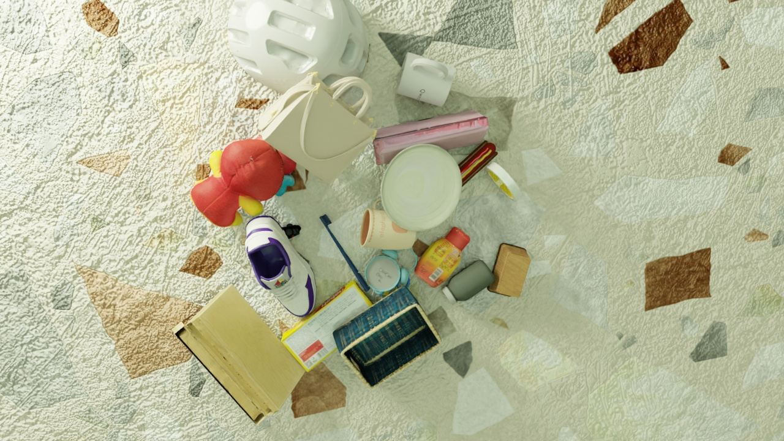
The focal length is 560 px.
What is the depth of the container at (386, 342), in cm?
117.4
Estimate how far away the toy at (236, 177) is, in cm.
108.4
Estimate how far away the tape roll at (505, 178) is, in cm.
116.5
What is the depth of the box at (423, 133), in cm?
114.2
